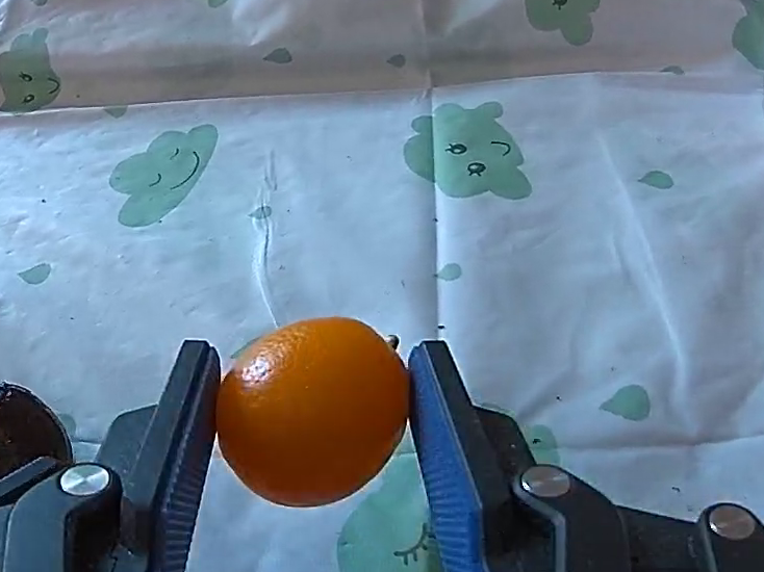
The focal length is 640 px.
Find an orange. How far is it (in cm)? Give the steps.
Pixel: (314, 398)
Edges: (226, 459), (401, 363)
Apparent span = √((401 - 226)² + (459 - 363)²) = 200 px
True span ≈ 3.7 cm
Distance = focal length · true span / apparent span = 640 · 3.7 / 200 = 11.8 cm
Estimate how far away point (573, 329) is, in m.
0.17
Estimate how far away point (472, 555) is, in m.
0.07
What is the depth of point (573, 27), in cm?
27.3
